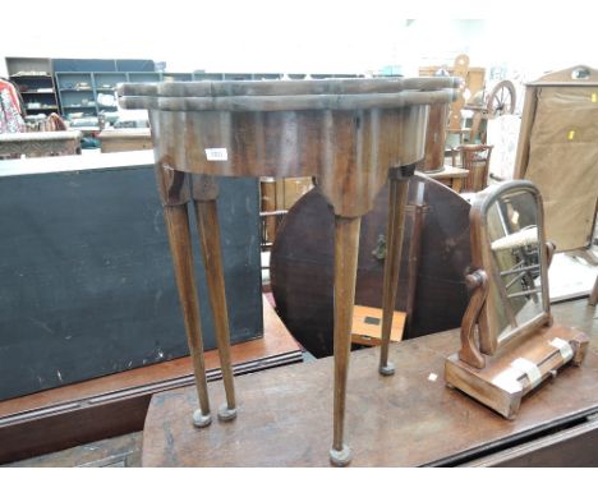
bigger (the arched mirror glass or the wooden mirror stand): wooden mirror stand
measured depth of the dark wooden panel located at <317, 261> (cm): 143
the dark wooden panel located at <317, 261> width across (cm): 53
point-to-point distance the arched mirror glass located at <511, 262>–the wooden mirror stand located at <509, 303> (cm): 9
